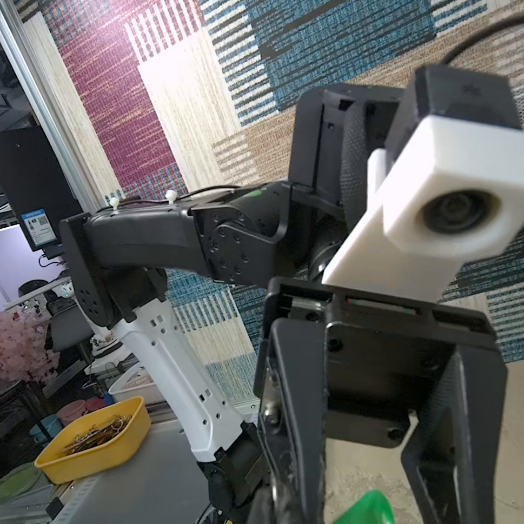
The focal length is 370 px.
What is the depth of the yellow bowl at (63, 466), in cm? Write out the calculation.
True size ≈ 26.5 cm
Edge pixels: (34, 464), (150, 422)
Size in the image = √((150 − 34)² + (464 − 422)²) = 123 px
Depth = focal length × true size ÷ size in the image = 370 × 26.5 ÷ 123 = 79.7 cm
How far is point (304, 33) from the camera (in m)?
0.575
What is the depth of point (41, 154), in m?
0.789
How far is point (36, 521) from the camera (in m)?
0.730
